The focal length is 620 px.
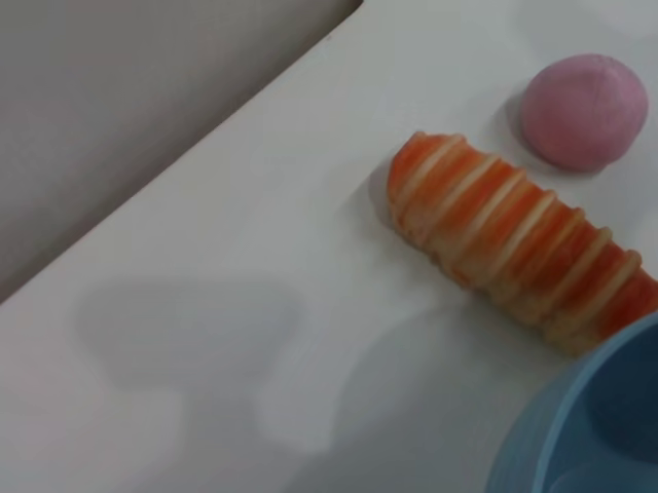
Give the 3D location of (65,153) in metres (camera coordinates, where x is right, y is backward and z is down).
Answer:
(-0.126, -0.311, -0.047)

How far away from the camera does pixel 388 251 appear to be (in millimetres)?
324

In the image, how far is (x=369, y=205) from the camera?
0.335m

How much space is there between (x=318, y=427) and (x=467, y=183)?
0.134 meters

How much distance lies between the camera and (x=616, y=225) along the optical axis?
33.8 centimetres

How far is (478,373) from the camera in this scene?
0.980 feet

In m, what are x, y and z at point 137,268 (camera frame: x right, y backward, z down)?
(-0.092, -0.314, 0.010)

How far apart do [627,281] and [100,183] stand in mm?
270

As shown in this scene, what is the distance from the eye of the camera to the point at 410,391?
293mm

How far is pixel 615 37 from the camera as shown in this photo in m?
0.395

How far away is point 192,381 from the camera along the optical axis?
290 millimetres

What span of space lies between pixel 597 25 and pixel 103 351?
0.351 metres

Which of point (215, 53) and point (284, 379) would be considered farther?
point (215, 53)

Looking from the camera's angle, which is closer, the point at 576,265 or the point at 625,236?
the point at 576,265

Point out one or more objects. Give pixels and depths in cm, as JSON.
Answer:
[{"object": "ribbed orange-and-cream roll", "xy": [519, 258], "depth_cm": 28.8}]

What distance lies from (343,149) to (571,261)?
13.5 centimetres

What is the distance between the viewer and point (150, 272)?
0.313 meters
